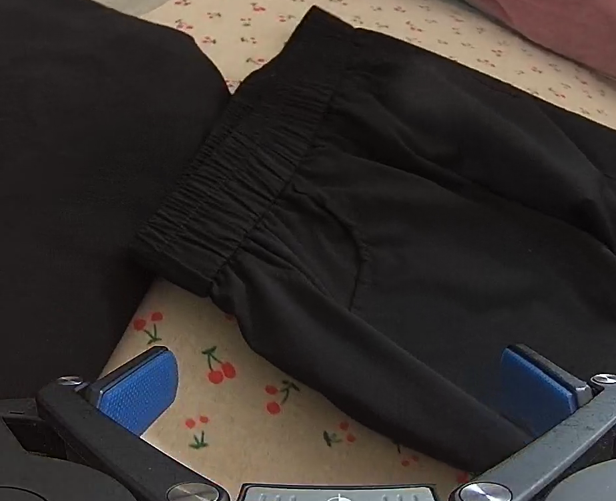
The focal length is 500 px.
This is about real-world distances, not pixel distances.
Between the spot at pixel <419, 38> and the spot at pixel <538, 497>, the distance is 17.2 in.
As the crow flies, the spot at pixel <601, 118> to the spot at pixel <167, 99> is 15.5 in.
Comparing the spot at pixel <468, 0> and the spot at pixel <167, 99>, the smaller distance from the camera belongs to the spot at pixel <167, 99>.
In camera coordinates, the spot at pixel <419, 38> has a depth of 16.7 in.
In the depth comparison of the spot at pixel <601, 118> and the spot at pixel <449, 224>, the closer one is the spot at pixel <449, 224>.
